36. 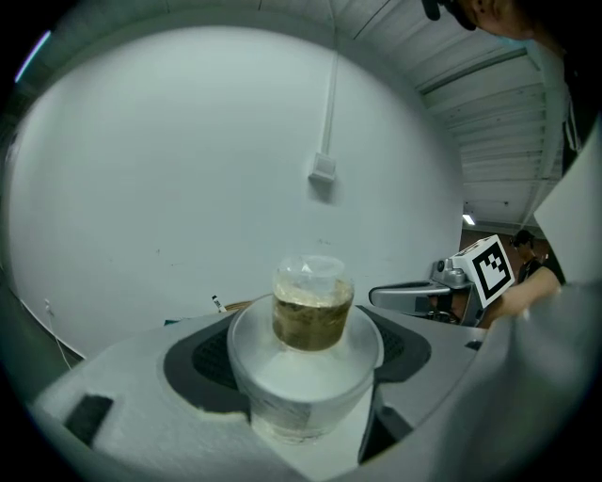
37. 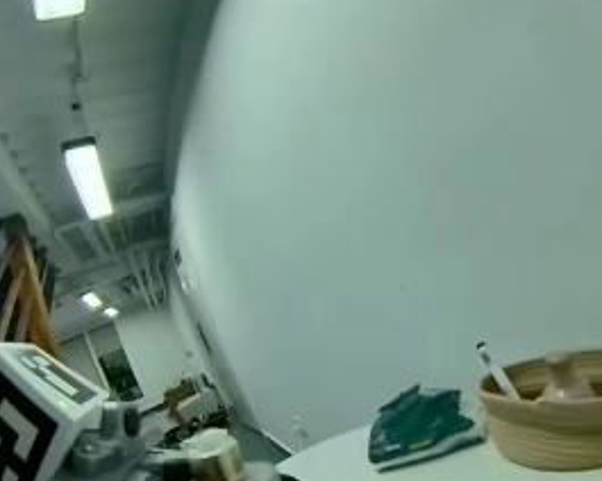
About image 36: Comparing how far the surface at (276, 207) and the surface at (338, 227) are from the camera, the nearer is the surface at (276, 207).
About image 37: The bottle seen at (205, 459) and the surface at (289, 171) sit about 87.0 centimetres from each other.
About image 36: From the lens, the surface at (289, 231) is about 49.1 centimetres away.
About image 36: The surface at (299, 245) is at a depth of 51.0 centimetres.
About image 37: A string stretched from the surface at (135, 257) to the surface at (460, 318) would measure 433.0 centimetres.
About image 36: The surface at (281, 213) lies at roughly 47.4 centimetres from the camera.
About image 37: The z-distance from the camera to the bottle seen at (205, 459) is 17.5 centimetres.
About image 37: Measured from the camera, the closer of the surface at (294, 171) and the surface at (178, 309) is the surface at (294, 171).
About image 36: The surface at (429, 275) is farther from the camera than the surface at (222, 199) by 50.1 centimetres.
